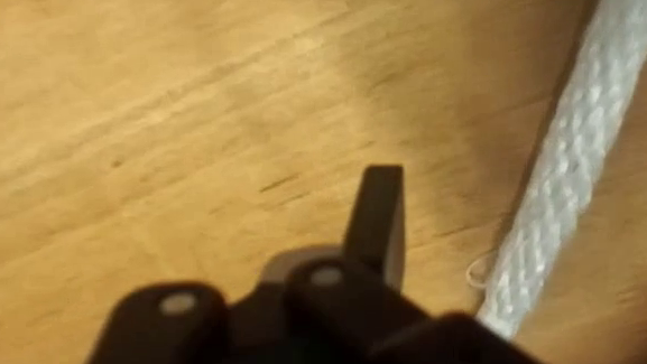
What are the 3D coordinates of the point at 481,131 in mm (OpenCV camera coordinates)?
(45, -14, 231)

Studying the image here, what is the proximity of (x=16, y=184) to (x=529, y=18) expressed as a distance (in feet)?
0.547

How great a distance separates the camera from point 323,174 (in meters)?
0.249

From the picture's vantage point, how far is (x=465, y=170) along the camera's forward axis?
0.781 ft

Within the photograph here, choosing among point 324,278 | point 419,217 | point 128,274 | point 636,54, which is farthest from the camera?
point 128,274

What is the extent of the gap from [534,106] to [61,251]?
0.159m

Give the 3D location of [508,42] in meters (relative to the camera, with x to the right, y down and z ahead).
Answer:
(0.050, -0.038, 0.216)

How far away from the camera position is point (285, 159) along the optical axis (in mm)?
250

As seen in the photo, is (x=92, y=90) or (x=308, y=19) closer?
(x=308, y=19)

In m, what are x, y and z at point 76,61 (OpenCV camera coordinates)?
(-0.069, -0.035, 0.251)

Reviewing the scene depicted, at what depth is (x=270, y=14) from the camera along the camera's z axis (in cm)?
22.9

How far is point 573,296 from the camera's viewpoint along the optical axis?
25.0cm

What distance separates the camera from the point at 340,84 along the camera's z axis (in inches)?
9.22

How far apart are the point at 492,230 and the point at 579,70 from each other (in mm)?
58

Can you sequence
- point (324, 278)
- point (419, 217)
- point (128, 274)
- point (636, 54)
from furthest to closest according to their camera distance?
point (128, 274), point (419, 217), point (636, 54), point (324, 278)

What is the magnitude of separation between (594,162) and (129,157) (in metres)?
0.138

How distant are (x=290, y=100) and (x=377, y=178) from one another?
0.098 metres

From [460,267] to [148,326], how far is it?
0.518 ft

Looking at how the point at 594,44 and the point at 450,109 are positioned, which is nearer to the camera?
the point at 594,44

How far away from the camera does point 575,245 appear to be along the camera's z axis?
0.242 metres

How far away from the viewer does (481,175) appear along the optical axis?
23.7 centimetres

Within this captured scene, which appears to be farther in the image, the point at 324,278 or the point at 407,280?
the point at 407,280

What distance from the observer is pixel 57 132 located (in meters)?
0.264
